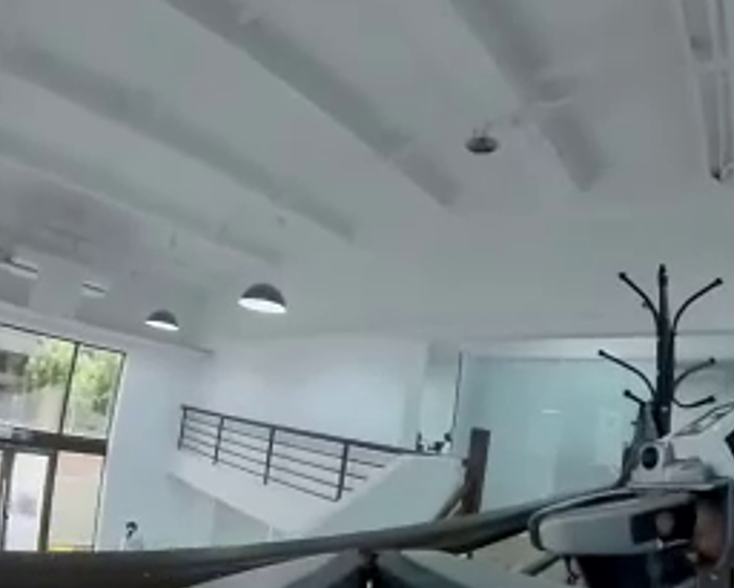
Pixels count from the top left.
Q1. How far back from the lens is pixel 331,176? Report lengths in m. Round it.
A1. 4.11 m from the camera.

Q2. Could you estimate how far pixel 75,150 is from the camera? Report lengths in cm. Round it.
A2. Estimated at 372 cm.

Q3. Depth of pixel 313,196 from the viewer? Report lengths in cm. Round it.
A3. The camera is 454 cm from pixel 313,196.

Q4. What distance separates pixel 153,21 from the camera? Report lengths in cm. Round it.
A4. 244 cm.

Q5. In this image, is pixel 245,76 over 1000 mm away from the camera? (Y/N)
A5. Y

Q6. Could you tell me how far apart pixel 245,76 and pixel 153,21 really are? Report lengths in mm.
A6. That's roughly 722 mm.

